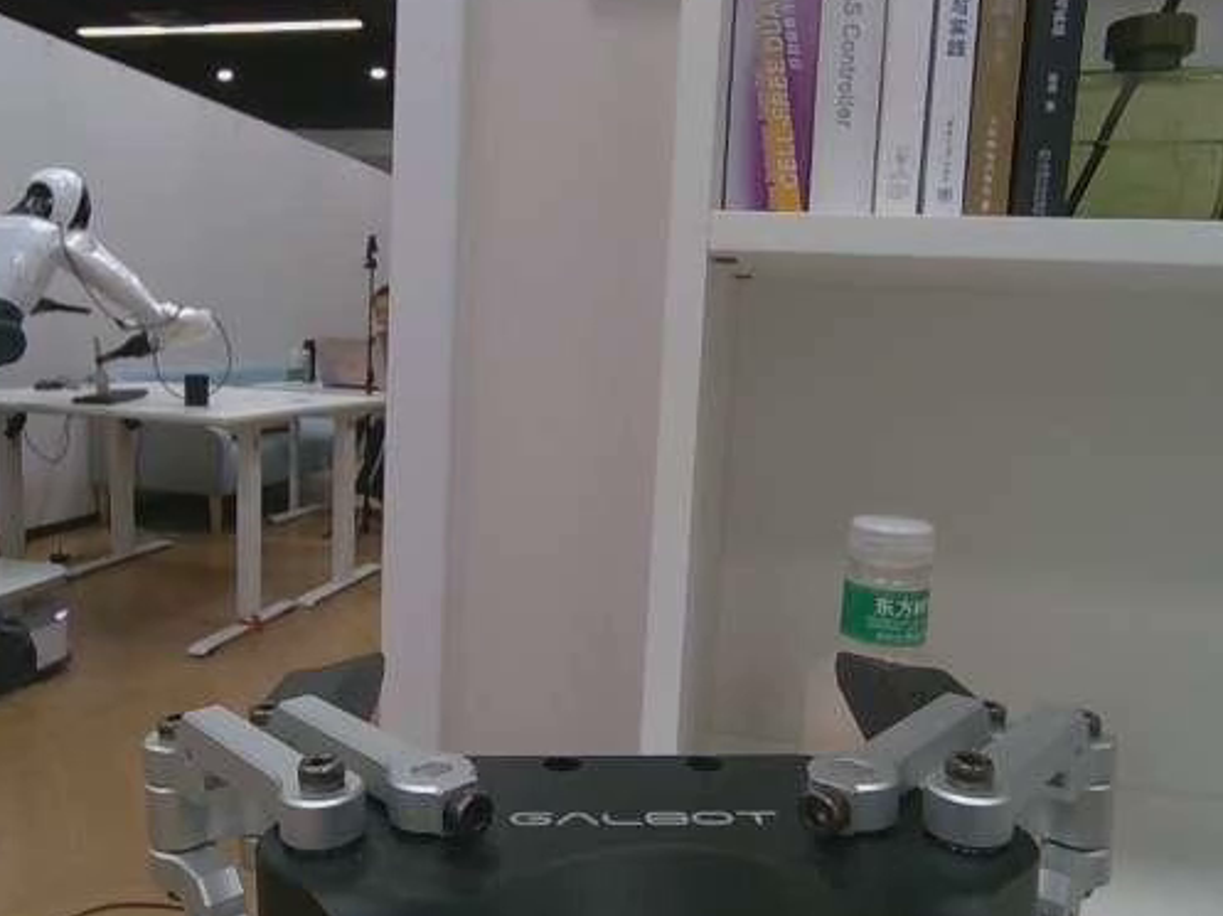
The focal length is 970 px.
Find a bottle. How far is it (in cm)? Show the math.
Position in the image: (884, 619)
Edge pixels: (840, 628), (926, 651)
Apparent span = sqrt((926 - 840)^2 + (651 - 628)^2) = 89 px
Real span ≈ 4.1 cm
Depth = focal length * real span / apparent span = 970 * 4.1 / 89 = 44.7 cm
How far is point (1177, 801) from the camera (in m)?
0.634
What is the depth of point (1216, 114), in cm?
48.3
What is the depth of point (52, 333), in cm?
406.0
